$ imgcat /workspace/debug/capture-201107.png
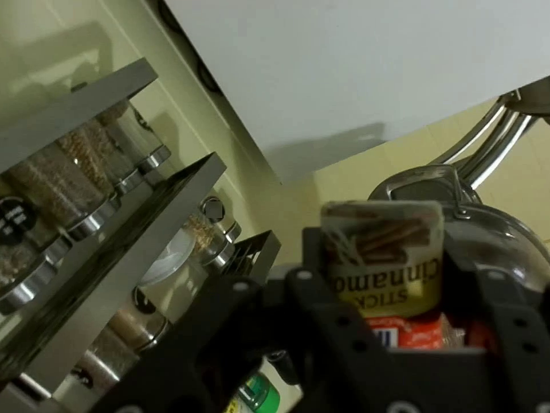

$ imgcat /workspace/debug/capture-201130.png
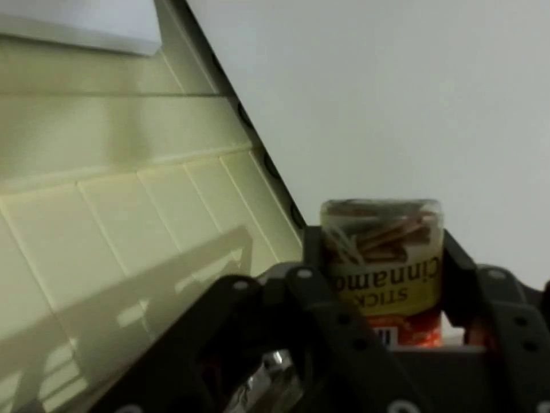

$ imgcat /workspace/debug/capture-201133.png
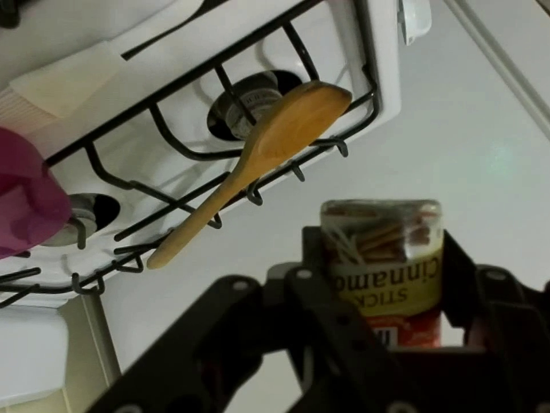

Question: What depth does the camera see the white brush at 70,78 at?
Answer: 24.9 cm

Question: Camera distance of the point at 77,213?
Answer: 43.0 cm

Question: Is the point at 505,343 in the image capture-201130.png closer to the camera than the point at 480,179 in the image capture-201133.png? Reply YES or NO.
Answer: YES

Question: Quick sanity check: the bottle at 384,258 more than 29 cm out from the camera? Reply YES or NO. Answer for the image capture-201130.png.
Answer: NO

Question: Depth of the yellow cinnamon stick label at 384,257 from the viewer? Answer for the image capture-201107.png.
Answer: 13.1 cm

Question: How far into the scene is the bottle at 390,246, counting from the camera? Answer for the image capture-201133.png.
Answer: 13.5 cm

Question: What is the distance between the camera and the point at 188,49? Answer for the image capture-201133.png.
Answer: 27.5 cm

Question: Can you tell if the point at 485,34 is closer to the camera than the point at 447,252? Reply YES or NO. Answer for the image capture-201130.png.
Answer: NO

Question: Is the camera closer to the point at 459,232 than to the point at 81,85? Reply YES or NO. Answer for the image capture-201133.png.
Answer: NO

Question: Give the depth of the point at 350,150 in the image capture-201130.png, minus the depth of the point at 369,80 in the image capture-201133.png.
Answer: 22.2 cm

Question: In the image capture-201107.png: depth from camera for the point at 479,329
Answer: 10.6 cm

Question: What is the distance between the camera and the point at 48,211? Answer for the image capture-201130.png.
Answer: 41.0 cm

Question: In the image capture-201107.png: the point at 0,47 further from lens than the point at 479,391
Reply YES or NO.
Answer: YES

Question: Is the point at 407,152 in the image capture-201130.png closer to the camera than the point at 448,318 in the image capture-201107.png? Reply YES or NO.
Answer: NO

